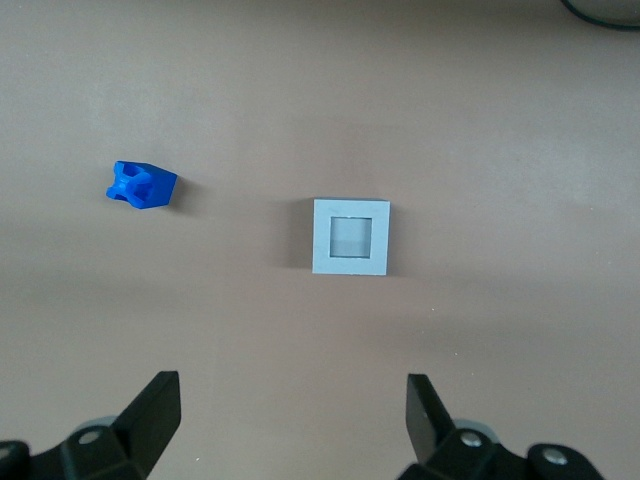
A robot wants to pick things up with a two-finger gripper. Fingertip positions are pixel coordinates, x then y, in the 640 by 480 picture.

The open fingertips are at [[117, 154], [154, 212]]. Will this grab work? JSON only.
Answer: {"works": true}

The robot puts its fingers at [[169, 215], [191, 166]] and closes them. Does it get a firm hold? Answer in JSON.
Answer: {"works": false, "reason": "misses"}

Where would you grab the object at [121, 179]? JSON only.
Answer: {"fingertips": [[123, 148], [147, 219]]}

